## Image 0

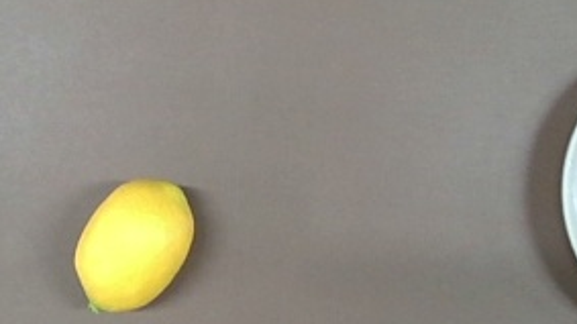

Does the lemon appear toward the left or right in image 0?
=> left
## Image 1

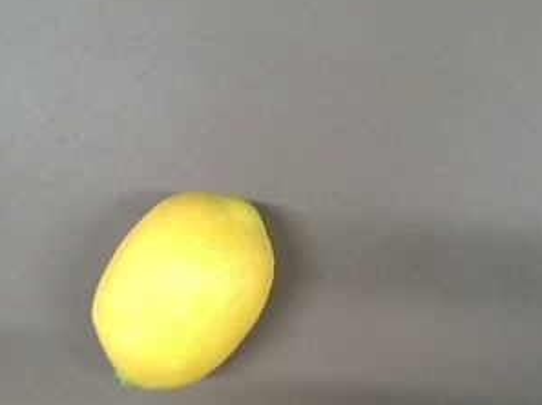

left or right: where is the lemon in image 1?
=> left
